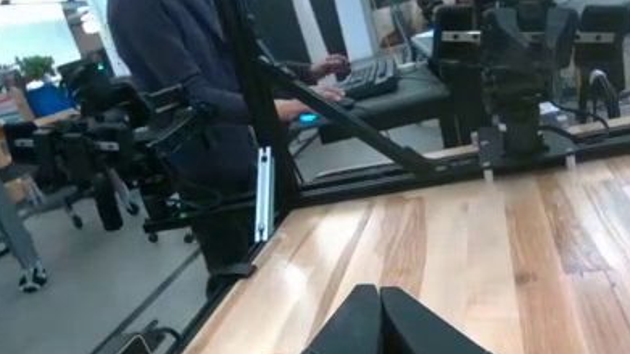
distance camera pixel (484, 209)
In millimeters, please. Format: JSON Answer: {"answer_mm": 635}
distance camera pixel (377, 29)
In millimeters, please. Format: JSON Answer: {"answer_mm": 4483}
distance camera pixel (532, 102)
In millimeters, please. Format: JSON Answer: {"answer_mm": 698}
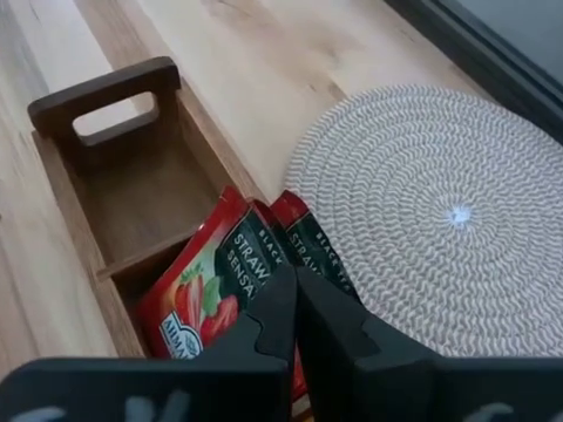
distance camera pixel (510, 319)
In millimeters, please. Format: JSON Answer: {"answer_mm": 196}
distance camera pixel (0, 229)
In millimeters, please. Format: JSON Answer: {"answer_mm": 194}
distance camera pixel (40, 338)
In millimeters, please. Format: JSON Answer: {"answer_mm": 172}
